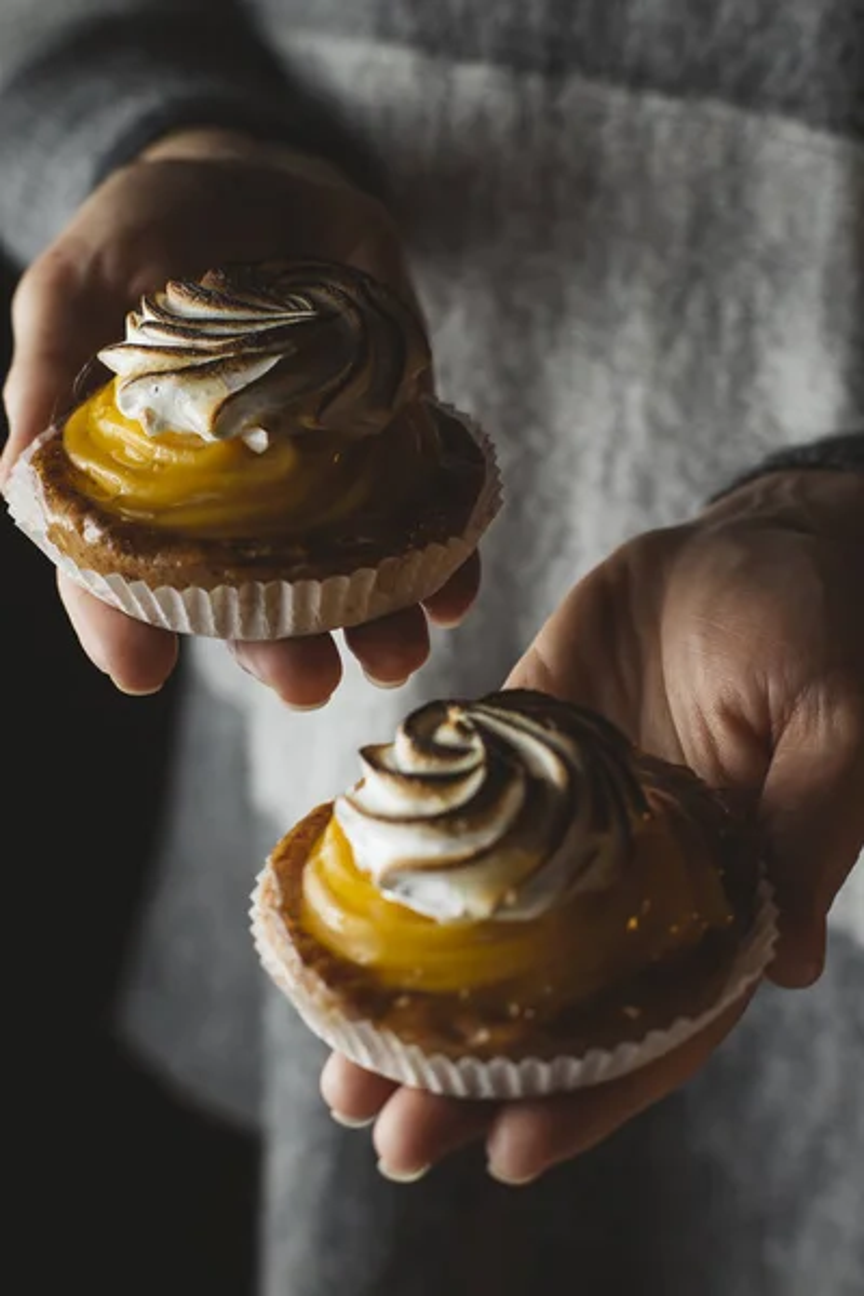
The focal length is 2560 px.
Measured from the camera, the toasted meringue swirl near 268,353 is 46.1 centimetres away.
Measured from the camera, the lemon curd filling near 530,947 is 40.5 centimetres away.
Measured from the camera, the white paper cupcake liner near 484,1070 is 39.9 centimetres away.
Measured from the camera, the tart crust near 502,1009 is 40.3 centimetres away.
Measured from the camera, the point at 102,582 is 47.0 centimetres away.
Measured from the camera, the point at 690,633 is 45.8 centimetres away.
